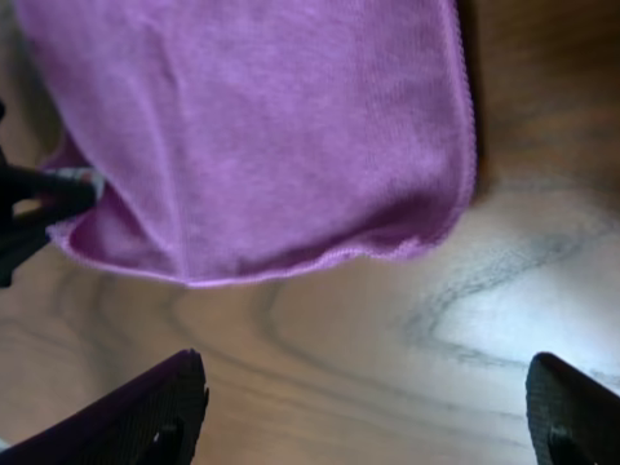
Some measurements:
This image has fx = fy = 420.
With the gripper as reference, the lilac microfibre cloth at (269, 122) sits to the left.
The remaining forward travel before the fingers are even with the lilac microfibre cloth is 114 mm.
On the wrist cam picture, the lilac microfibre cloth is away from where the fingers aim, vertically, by 38 mm up.
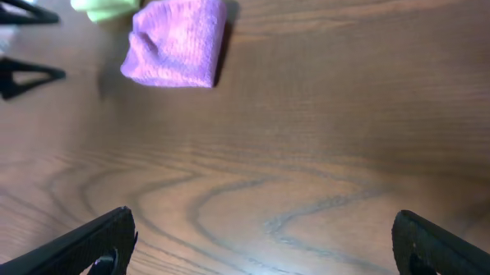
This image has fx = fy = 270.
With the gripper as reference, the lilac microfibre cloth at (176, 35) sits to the left.
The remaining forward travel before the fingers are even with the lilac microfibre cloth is 308 mm.
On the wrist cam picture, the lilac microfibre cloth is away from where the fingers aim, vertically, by 42 mm up.
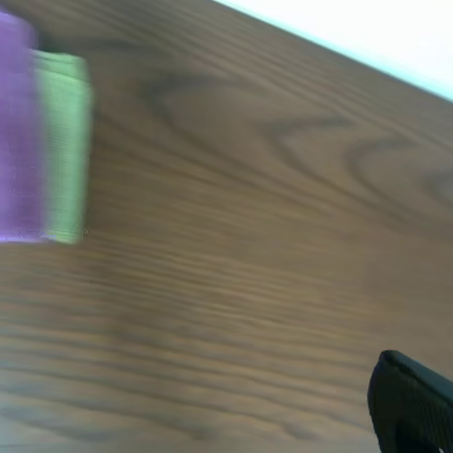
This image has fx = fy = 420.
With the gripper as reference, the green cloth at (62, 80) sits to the left.
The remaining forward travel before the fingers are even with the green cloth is 202 mm.
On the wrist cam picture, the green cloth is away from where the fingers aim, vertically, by 38 mm up.
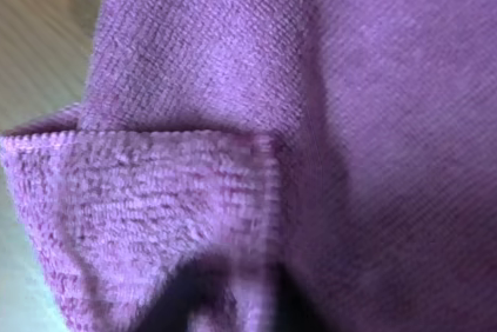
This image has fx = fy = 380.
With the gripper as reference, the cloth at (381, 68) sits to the right.
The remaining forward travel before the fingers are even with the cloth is 24 mm.
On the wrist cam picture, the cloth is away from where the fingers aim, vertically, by 50 mm up.
